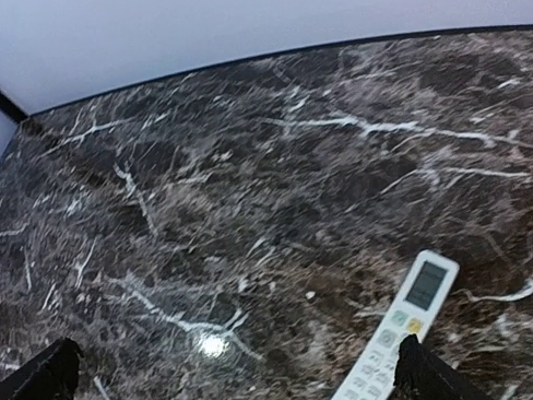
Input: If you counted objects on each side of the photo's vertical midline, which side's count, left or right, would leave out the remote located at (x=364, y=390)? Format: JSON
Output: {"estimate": "left"}
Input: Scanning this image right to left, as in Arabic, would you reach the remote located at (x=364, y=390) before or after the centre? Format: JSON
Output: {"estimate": "before"}
